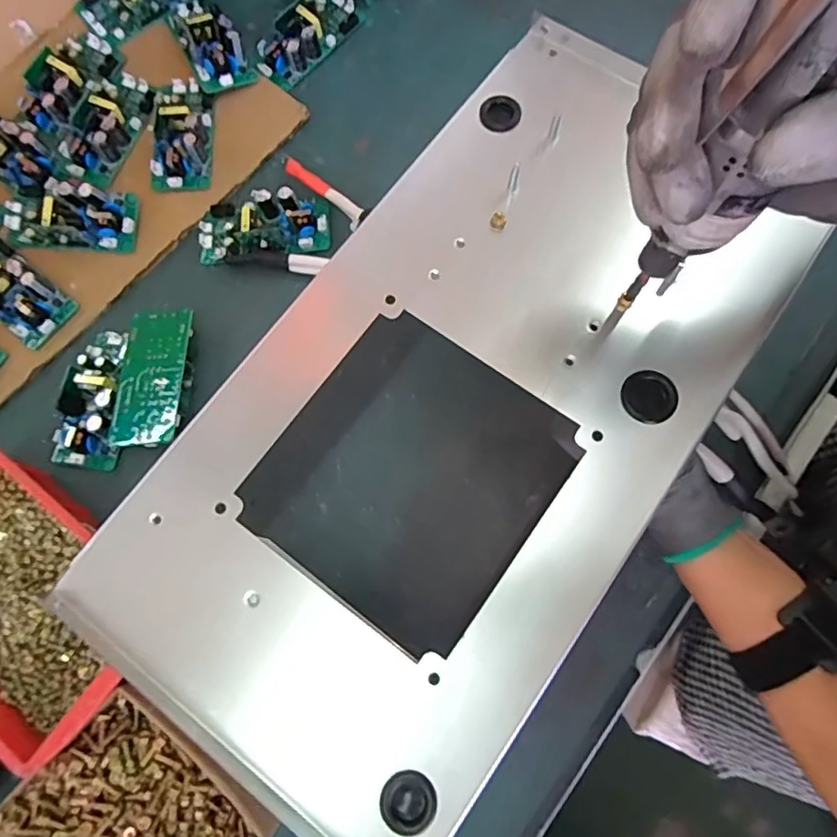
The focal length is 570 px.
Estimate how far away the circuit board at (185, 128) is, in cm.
53.7
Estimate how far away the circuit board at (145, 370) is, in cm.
47.2
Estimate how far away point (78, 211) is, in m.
0.49
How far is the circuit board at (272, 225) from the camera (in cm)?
50.9
